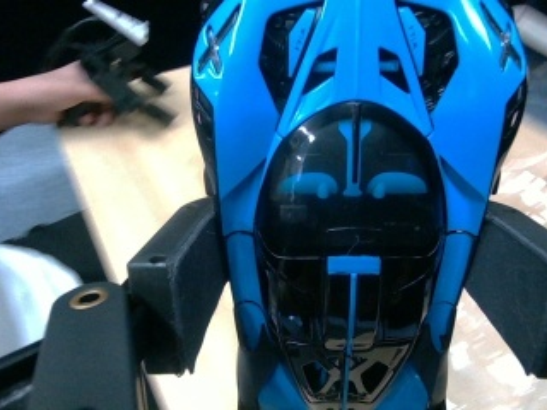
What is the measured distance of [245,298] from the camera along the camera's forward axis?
0.284 feet

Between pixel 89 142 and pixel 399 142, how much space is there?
526 mm

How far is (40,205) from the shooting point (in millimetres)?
1319

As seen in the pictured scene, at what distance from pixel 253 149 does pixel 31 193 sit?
1530mm

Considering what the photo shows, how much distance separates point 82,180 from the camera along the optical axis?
46.3 centimetres

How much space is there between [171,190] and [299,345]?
382mm

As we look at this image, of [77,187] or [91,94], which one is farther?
[91,94]

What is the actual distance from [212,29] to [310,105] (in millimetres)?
23

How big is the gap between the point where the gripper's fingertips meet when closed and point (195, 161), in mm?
393

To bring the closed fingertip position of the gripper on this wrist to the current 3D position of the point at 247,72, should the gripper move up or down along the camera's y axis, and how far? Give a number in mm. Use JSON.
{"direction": "up", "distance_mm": 31}

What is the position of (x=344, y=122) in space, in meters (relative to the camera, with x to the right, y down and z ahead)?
(0.013, -0.016, 0.069)

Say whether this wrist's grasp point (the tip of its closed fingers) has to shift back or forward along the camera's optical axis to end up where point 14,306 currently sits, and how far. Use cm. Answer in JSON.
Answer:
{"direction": "forward", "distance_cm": 21.6}

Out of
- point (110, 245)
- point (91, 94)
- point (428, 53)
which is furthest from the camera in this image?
point (91, 94)

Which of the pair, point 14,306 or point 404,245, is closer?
point 404,245

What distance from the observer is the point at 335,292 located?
0.256ft

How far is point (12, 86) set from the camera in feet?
1.560

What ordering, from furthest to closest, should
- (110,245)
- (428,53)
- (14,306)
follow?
1. (110,245)
2. (14,306)
3. (428,53)

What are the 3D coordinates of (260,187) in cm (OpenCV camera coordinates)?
(-0.2, -0.4, 7.6)

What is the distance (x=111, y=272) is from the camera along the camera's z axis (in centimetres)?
36.7

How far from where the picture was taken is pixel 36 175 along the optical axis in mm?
1429

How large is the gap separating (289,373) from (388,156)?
0.056 m

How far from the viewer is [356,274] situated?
0.076m

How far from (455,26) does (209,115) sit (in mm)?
48

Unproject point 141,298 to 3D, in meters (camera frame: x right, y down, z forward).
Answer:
(-0.024, 0.017, 0.070)

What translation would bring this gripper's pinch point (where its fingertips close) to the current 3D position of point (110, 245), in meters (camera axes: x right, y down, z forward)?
(-0.182, 0.034, 0.278)

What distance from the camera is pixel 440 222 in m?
0.073

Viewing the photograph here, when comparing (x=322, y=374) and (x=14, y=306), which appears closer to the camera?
(x=322, y=374)
